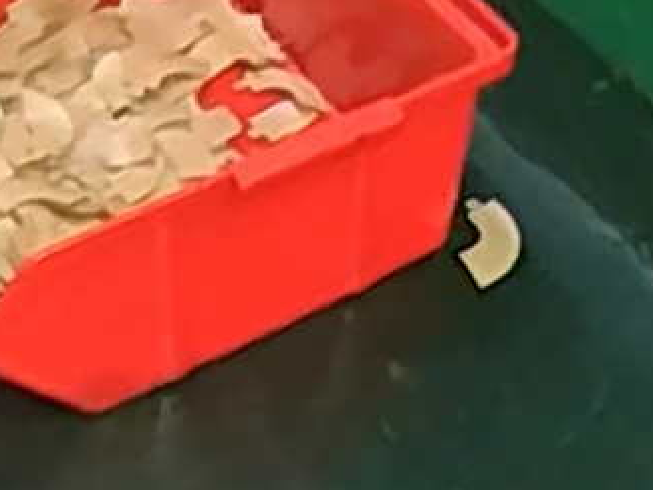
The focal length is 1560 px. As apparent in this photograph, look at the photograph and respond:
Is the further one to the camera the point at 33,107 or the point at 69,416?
the point at 33,107

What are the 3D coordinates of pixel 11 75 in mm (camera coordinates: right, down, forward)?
(-77, -41, 375)

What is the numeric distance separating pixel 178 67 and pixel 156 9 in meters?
0.022

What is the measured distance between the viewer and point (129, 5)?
15.79 inches

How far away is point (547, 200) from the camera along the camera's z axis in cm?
37.7

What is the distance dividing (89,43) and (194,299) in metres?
0.100

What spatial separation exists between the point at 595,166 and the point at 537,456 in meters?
0.083

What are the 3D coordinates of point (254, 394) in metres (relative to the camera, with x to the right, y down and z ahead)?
(-0.016, 0.032, 0.344)

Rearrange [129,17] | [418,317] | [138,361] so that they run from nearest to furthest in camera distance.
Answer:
1. [138,361]
2. [418,317]
3. [129,17]

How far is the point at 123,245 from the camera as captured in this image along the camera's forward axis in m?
0.291

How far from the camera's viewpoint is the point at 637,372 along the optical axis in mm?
351

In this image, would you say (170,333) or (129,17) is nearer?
(170,333)

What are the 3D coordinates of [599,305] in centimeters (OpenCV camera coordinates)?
(6.2, 1.4, 36.2)

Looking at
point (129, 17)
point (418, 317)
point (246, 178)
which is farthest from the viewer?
point (129, 17)

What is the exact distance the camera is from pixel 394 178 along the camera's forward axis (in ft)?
1.062

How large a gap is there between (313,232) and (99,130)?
78 millimetres

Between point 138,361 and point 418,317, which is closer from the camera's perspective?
point 138,361

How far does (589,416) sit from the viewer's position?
1.125 feet

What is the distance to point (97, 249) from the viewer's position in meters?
0.287

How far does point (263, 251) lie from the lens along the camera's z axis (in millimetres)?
313

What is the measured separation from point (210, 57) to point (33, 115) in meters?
0.051

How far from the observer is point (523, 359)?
352 millimetres

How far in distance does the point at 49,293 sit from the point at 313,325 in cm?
8.1
